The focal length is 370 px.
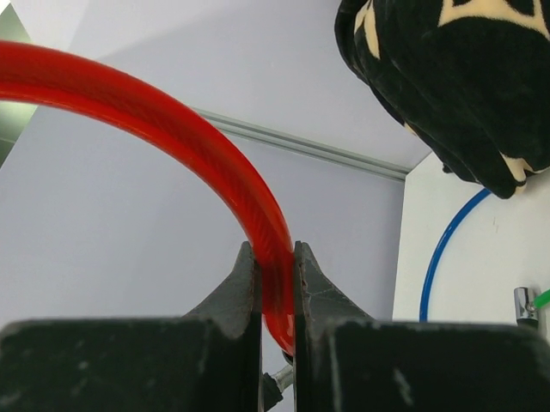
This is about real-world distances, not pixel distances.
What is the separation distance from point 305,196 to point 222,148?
32.34 inches

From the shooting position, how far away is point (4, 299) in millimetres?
742

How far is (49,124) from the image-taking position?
0.884 metres

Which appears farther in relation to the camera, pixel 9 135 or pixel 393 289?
pixel 9 135

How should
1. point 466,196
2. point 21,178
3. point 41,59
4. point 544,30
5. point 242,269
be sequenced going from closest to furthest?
1. point 41,59
2. point 242,269
3. point 544,30
4. point 466,196
5. point 21,178

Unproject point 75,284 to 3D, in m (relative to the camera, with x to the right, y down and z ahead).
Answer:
(-0.410, 0.162, 0.770)

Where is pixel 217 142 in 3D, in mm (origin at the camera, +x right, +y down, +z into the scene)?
(-16, -17, 102)

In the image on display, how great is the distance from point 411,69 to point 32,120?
859 mm

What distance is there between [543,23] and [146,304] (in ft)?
2.531

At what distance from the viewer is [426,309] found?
2.124 feet

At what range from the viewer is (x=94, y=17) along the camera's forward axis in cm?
74.5

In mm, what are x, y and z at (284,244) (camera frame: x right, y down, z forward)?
(3, 12, 117)

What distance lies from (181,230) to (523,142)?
2.195ft

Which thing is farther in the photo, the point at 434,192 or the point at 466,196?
the point at 434,192

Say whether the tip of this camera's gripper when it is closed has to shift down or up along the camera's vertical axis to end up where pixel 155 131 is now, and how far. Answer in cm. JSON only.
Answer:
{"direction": "up", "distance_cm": 3.6}

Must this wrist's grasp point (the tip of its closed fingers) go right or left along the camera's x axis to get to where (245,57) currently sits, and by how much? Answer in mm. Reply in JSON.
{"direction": "left", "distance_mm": 61}

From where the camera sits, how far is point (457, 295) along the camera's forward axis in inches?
23.20

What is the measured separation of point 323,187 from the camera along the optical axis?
93.4cm

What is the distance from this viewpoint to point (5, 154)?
5.846ft

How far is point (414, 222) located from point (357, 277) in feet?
0.600

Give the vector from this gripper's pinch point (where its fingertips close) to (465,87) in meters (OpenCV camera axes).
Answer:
(0.205, -0.146, 0.248)

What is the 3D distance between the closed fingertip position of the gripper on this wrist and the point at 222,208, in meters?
0.737

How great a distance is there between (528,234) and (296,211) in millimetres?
511

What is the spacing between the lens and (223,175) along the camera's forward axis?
105 millimetres

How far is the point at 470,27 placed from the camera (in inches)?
13.90

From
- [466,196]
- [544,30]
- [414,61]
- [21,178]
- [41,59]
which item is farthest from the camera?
[21,178]

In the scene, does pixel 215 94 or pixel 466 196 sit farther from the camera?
pixel 215 94
